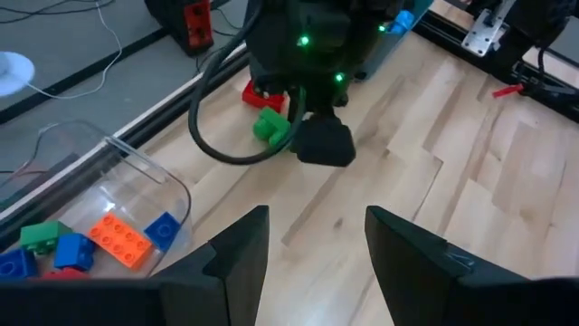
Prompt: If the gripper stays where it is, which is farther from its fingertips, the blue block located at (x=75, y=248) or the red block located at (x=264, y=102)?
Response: the red block

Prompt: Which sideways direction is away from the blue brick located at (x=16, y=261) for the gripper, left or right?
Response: right

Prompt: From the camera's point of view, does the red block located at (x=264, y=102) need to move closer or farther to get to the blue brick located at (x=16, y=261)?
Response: closer

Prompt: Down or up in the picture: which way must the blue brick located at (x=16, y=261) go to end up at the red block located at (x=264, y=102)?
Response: up

